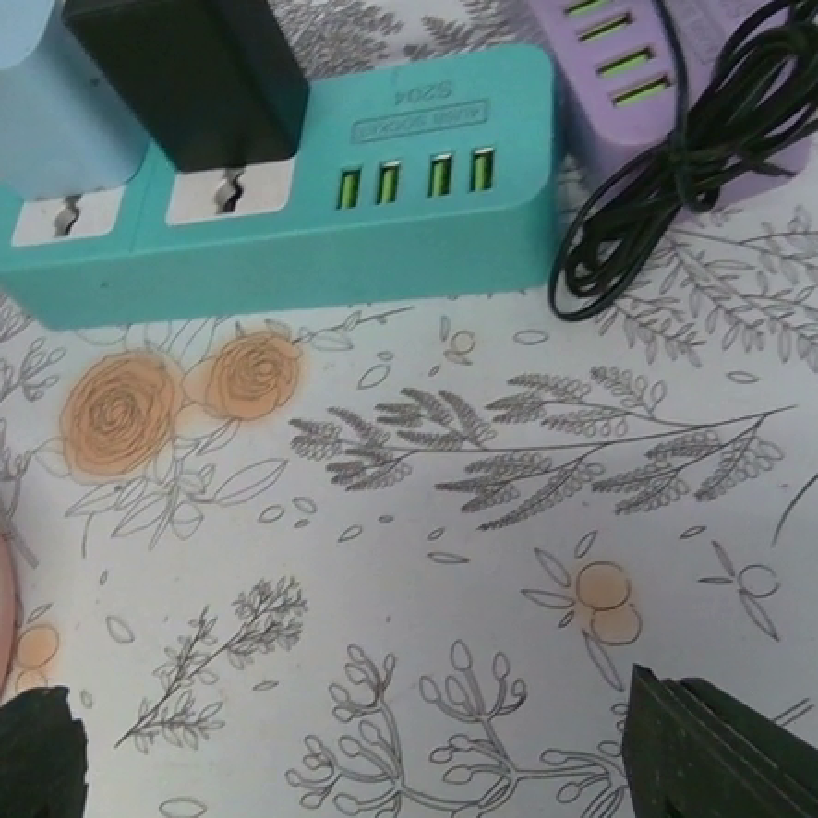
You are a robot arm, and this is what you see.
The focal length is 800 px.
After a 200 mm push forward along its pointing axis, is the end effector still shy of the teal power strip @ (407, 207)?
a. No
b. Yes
a. No
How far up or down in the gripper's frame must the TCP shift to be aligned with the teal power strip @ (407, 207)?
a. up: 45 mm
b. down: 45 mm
a. up: 45 mm
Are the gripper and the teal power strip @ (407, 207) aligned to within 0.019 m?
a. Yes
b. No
b. No
